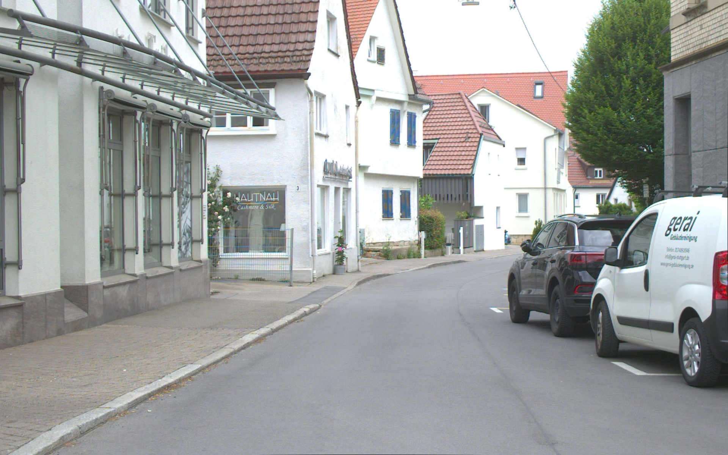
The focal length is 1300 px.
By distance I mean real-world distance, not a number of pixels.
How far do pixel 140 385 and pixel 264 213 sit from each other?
20590 mm

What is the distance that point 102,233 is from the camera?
1718 cm

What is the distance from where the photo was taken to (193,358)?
13736 mm

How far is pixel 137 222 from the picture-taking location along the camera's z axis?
63.7 feet

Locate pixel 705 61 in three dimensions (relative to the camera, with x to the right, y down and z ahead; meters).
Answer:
(5.62, -2.61, 21.19)

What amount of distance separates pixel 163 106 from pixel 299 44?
11527 mm

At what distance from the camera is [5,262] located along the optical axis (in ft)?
47.9

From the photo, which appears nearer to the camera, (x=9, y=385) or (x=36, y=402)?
(x=36, y=402)

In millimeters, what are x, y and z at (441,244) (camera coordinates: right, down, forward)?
(3357, 897, 54178)

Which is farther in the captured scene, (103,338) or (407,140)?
(407,140)

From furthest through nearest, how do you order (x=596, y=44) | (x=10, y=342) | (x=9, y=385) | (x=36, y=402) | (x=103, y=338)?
(x=596, y=44)
(x=103, y=338)
(x=10, y=342)
(x=9, y=385)
(x=36, y=402)

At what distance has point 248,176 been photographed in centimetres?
3119

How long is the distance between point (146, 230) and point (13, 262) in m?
4.95

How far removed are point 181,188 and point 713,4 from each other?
9458 mm

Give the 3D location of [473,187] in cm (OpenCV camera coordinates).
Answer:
(546, -171, 6372)

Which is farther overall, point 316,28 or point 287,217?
point 287,217

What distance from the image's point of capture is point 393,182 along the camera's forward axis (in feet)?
159

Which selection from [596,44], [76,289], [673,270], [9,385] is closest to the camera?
[9,385]

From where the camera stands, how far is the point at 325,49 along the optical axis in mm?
31999

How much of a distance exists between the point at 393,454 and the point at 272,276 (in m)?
23.0

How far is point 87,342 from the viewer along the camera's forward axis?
15302 millimetres

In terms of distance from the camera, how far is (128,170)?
63.2 ft

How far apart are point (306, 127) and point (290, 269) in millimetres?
3379
